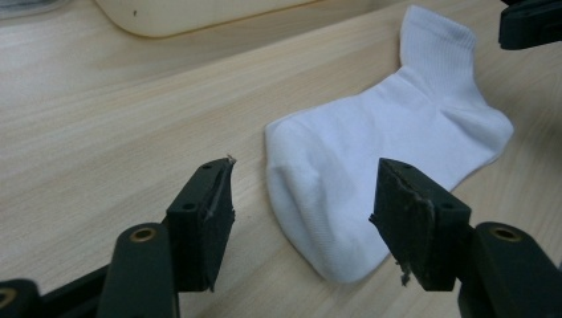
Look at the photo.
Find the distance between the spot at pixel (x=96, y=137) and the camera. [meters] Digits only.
0.130
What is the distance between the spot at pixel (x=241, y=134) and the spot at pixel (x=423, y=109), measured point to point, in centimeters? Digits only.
13.3
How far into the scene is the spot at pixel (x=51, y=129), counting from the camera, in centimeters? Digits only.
12.6
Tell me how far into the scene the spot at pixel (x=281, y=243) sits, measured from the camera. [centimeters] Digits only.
12.7
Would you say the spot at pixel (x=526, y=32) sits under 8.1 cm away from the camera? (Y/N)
N
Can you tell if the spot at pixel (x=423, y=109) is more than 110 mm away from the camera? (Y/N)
Y
